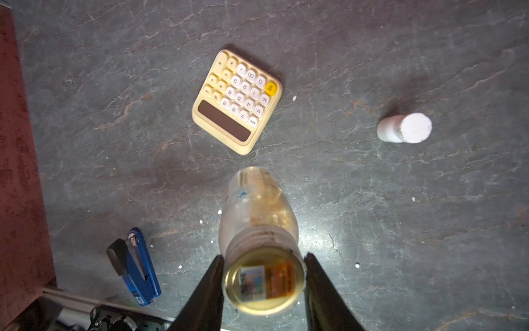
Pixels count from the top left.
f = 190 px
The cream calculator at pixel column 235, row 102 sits 31.3cm from the camera.
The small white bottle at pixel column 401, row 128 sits 21.3cm from the camera.
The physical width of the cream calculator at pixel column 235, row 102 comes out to 12.9cm.
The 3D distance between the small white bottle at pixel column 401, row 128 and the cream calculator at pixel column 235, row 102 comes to 23.4cm.
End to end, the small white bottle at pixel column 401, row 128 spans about 6.7cm.
